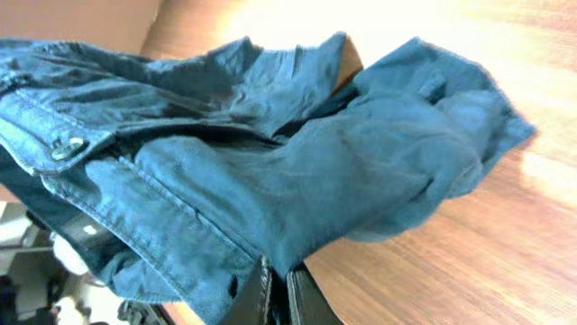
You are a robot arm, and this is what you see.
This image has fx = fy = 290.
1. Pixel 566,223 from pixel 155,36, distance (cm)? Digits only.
87.9
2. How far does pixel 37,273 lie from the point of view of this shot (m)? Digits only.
2.033
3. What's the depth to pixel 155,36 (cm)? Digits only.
77.0
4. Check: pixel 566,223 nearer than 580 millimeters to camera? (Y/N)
Y
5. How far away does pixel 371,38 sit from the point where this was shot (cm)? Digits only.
43.2
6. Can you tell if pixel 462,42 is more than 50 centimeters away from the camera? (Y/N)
N
